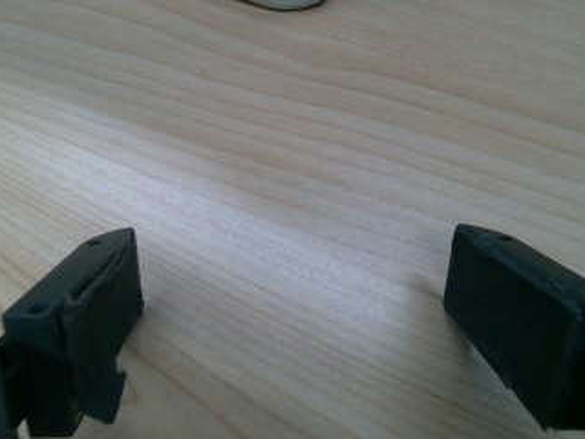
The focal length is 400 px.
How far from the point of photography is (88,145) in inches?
4.79

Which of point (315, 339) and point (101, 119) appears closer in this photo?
point (315, 339)

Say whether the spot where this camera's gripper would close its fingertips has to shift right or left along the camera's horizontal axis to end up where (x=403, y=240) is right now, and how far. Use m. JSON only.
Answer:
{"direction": "right", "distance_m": 0.031}

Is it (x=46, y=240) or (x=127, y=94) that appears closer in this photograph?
(x=46, y=240)

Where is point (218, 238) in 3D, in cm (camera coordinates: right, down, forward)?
(-2.1, 0.5, 10.9)

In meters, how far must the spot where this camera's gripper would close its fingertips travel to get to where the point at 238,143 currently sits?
0.037

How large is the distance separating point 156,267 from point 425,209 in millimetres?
78

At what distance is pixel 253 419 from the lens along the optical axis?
3.50 inches

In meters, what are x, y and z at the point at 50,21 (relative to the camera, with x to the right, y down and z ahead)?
(-0.096, -0.079, 0.150)

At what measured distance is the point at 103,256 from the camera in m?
0.071

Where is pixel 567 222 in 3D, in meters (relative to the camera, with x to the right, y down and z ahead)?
(0.078, 0.001, 0.119)

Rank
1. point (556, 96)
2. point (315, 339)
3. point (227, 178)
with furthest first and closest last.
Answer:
point (556, 96) → point (227, 178) → point (315, 339)

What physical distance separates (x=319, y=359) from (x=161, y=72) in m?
0.110

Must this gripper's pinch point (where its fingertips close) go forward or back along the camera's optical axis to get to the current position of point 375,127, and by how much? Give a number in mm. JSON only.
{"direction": "forward", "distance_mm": 20}

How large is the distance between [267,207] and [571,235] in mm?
85

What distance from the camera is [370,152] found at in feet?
0.416

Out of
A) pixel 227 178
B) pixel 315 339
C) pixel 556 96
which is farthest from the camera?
pixel 556 96

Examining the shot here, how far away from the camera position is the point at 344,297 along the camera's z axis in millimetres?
104

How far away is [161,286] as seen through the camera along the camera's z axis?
0.102 metres

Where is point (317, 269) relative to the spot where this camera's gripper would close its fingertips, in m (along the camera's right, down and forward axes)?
(0.007, 0.007, -0.006)

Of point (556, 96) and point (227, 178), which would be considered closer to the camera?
point (227, 178)

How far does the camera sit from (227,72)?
141 mm

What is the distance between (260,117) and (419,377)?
89 millimetres

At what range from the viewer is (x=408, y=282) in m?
0.107

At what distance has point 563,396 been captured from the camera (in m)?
0.064

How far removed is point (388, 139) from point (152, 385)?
98 mm

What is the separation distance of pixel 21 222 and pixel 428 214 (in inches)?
4.60
